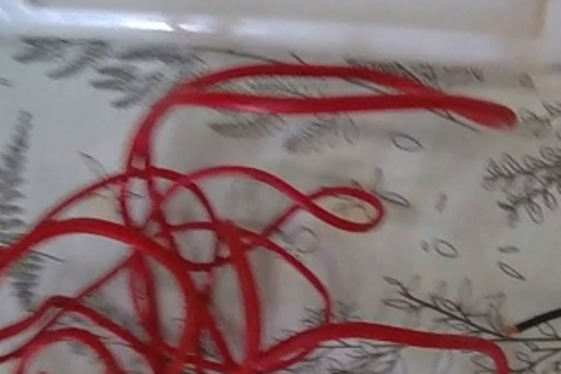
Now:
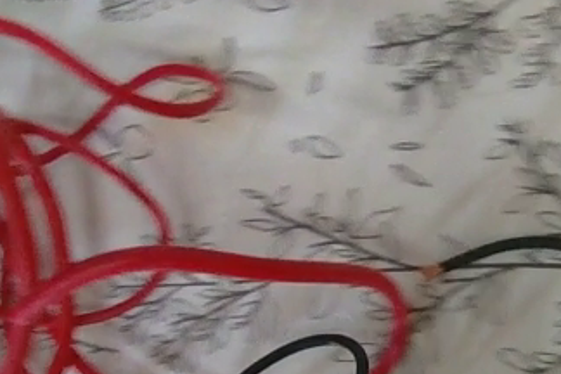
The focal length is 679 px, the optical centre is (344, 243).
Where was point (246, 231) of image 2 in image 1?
[386, 308]
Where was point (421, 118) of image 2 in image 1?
[520, 230]
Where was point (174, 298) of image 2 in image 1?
[327, 357]
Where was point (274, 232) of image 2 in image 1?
[408, 310]
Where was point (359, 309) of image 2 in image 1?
[470, 369]
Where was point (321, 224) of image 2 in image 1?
[443, 304]
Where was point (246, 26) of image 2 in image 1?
[392, 161]
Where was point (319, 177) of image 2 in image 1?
[442, 270]
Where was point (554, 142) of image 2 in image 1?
out of view
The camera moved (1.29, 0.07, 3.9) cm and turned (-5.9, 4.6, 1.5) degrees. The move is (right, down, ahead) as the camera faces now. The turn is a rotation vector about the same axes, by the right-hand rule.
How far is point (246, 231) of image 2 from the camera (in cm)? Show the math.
Match in image 1: (386, 308)
Lens distortion: small
Corrected for the turn = (386, 308) rotated by (5.9, -4.6, -1.5) degrees = (332, 237)
Disparity in x = 332 - 246 = 86 px
Pixels from centre = 332 - 344 = -12 px
Depth = (focal length × move right - pixels from centre × move ahead) / disparity = (679 × 1.29 - (-12) × 3.9) / 86 = (875.91 - (-46.8)) / 86 = 922.71 / 86 = 10.7 cm
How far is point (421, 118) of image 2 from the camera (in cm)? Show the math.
Match in image 1: (520, 230)
Lens distortion: small
Corrected for the turn = (520, 230) rotated by (5.9, -4.6, -1.5) degrees = (463, 157)
Disparity in x = 463 - 421 = 42 px
Pixels from centre = 463 - 344 = 119 px
Depth = (focal length × move right - pixels from centre × move ahead) / disparity = (679 × 1.29 - 119 × 3.9) / 42 = (875.91 - 464.1) / 42 = 411.81 / 42 = 9.8 cm
